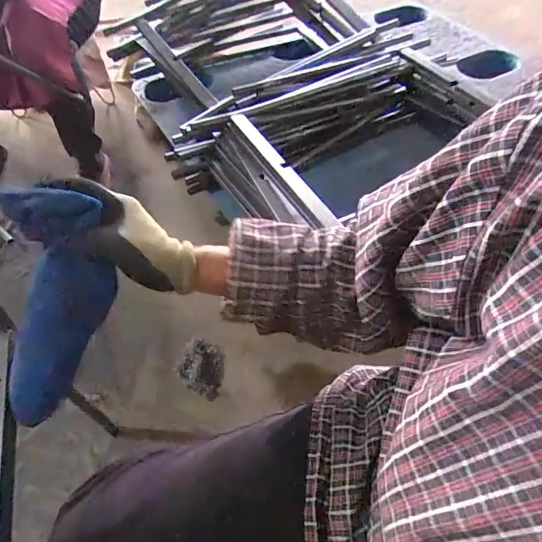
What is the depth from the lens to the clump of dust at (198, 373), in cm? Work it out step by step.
Opposite edges: (202, 337), (202, 396)
Real size across the view ≈ 12.4 cm
Size in the image = 396 - 337 = 59 px
Focal length ≈ 410 px
Distance = focal length × real size / size in the image = 410 × 12.4 / 59 = 86.2 cm
